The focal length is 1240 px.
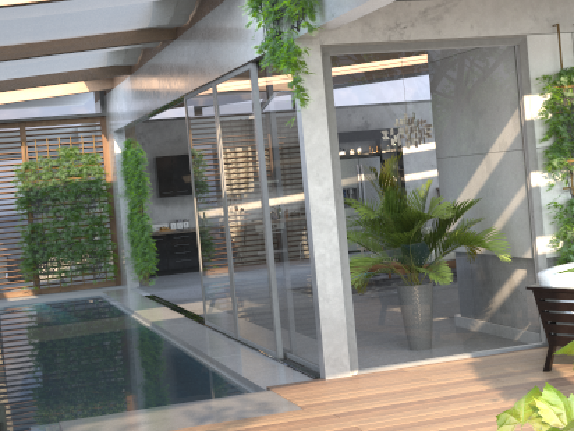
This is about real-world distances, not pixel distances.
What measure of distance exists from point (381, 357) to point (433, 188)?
56.9 inches

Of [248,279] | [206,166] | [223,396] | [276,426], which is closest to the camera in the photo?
[276,426]

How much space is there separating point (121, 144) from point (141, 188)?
1.68 meters

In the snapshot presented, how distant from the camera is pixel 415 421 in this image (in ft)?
25.8

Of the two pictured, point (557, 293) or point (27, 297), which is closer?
point (557, 293)

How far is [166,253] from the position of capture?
24287 mm

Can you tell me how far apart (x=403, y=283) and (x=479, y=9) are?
2.38 m

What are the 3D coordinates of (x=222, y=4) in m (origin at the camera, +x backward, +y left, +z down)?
(-12.27, 0.63, -2.07)

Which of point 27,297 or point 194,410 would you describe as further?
point 27,297

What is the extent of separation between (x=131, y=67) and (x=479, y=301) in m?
10.2

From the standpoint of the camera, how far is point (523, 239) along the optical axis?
10338 millimetres

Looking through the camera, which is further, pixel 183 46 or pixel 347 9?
pixel 183 46

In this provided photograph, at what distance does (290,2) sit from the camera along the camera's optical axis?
9277 millimetres

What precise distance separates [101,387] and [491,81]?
442 centimetres

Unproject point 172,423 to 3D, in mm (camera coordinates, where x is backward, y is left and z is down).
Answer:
(-8793, 787, 1441)

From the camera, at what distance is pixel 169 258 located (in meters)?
24.3

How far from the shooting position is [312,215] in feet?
32.3

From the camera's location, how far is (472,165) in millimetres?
10226

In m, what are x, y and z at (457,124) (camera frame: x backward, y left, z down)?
(-10.19, -1.42, -0.75)

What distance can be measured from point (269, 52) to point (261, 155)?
1.78 m

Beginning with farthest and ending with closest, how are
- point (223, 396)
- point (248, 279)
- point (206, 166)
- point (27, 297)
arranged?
1. point (27, 297)
2. point (206, 166)
3. point (248, 279)
4. point (223, 396)

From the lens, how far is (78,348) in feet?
47.6

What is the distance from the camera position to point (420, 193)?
10111mm
